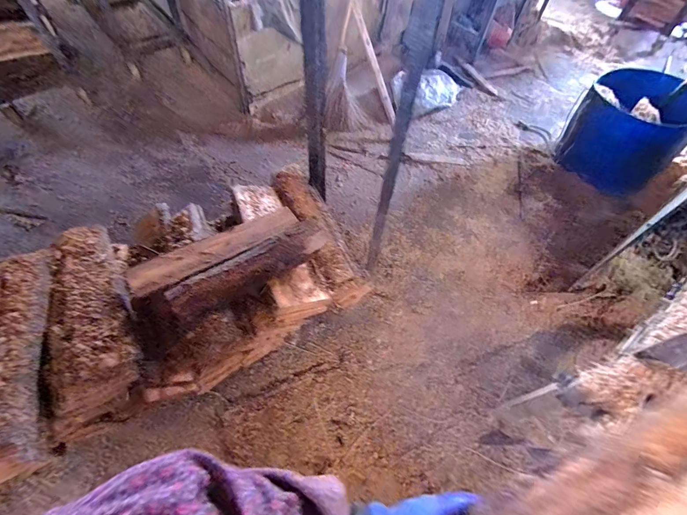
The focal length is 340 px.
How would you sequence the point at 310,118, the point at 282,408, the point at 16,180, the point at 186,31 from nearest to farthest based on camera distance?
the point at 310,118
the point at 282,408
the point at 16,180
the point at 186,31

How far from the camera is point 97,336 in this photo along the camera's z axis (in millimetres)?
842

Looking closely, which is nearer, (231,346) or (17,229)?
(231,346)

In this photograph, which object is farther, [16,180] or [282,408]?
[16,180]

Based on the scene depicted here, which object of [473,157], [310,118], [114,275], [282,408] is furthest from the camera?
[473,157]

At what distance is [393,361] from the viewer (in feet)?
4.33

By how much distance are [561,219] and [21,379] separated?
2197 mm

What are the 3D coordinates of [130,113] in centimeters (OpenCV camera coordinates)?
(-131.5, -89.1, 208.5)

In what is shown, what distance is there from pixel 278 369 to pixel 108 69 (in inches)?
89.08

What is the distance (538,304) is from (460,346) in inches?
16.21

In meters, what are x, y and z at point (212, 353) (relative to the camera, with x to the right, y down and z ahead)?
(-0.356, 0.260, 0.918)

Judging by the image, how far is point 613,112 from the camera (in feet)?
5.80

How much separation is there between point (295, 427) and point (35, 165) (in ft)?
5.58

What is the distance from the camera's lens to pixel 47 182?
1.66 meters

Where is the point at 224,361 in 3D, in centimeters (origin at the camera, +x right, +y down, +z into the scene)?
(-34.5, 30.3, 98.2)

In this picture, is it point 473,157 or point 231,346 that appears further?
point 473,157

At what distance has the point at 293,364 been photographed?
129.6 centimetres

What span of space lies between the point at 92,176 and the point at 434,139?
6.308ft

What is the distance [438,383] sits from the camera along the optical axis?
1.30 meters

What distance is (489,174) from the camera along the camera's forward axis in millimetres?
1948

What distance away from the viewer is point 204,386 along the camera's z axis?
3.225 ft

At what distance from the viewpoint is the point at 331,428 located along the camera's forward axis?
3.944 feet

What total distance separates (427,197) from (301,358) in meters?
1.07
